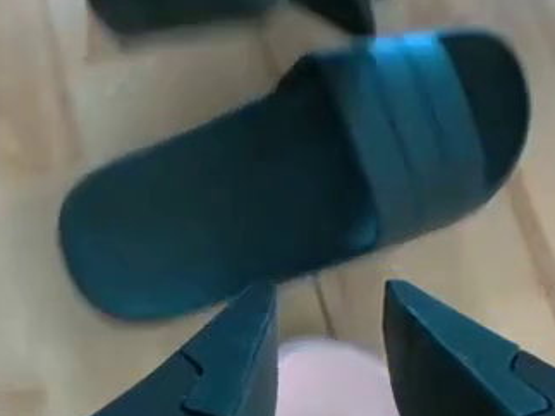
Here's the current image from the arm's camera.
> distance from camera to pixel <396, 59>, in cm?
Approximately 24.3 cm.
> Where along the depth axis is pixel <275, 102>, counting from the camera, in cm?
The camera is 26.4 cm from pixel <275, 102>.
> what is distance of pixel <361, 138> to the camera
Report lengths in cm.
Its depth is about 23.0 cm.
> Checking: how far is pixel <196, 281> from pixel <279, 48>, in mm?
Approximately 130 mm.
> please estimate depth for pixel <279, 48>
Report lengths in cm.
It's about 29.5 cm away.
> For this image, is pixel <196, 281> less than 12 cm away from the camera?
no
